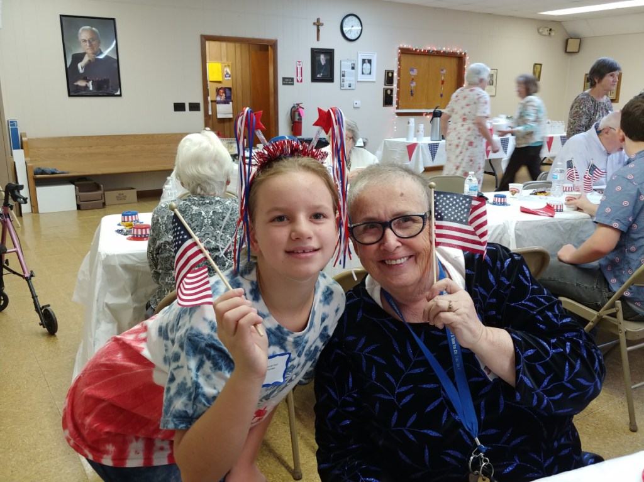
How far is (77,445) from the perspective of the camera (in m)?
1.24

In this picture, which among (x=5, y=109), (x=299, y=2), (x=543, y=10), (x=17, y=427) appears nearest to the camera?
(x=17, y=427)

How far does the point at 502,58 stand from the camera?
11766 mm

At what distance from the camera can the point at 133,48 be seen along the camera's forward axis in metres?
7.69

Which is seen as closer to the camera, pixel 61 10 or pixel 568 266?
pixel 568 266

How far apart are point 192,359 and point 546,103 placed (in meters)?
13.8

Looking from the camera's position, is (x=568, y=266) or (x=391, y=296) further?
(x=568, y=266)

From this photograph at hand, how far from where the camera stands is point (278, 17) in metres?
8.84

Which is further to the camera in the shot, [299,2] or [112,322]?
[299,2]

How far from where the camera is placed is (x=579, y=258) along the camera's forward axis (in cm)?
252

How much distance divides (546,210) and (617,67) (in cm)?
240

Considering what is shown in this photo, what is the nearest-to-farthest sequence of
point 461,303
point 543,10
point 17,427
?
1. point 461,303
2. point 17,427
3. point 543,10

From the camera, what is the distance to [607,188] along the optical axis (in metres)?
2.42

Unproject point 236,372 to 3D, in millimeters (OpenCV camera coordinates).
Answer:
(-147, 227, 903)

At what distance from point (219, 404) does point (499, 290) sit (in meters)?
0.70

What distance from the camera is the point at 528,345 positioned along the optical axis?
1.15 meters

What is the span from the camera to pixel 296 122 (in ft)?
30.1

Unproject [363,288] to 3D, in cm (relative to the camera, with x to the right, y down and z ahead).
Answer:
(10, 12, 129)

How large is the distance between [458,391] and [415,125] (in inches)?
415

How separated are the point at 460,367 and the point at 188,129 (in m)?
7.92

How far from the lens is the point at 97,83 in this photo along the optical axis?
7.50 meters

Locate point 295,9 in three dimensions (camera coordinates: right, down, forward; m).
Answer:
(-0.46, -3.95, 8.96)

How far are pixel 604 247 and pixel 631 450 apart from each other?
87cm
